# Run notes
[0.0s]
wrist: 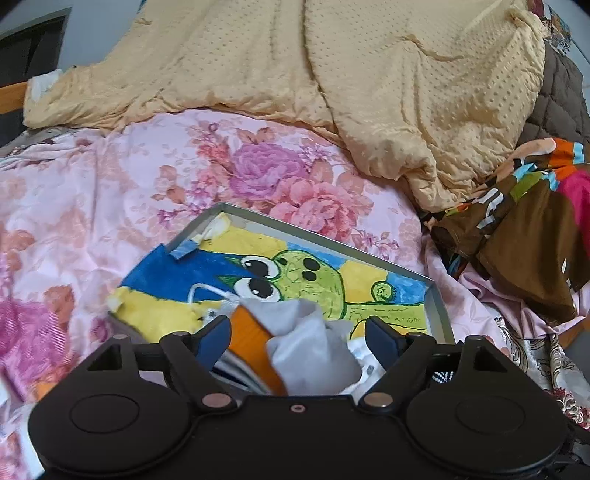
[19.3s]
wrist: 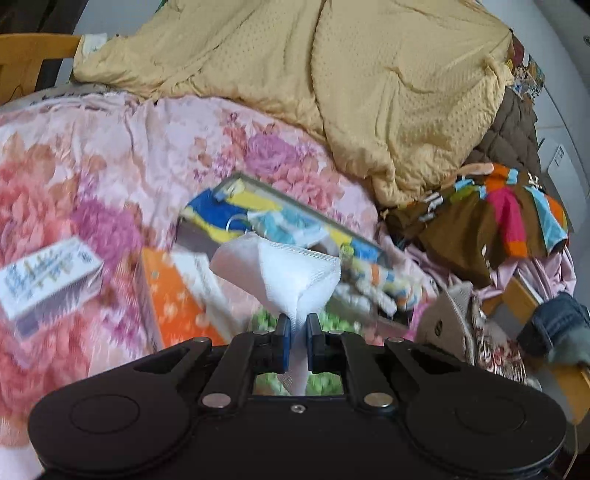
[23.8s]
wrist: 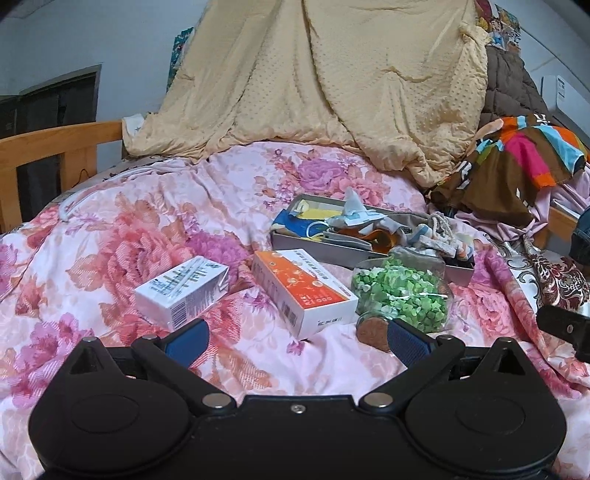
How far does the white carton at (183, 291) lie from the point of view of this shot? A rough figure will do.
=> roughly 27 centimetres
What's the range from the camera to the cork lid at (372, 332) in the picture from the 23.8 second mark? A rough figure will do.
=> roughly 29 centimetres
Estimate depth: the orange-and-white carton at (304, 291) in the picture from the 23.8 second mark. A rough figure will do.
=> roughly 30 centimetres
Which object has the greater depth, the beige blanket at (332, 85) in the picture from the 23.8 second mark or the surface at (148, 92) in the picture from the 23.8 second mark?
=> the surface at (148, 92) in the picture from the 23.8 second mark
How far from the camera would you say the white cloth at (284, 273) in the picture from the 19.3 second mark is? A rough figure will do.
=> roughly 17 centimetres
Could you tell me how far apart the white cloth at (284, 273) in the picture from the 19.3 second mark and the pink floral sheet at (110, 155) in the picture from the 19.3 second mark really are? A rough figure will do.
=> roughly 36 centimetres
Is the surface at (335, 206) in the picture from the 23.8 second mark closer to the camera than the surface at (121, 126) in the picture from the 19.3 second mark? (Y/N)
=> N
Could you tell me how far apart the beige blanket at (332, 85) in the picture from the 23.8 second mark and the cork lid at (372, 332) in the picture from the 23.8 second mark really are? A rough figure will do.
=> roughly 90 centimetres
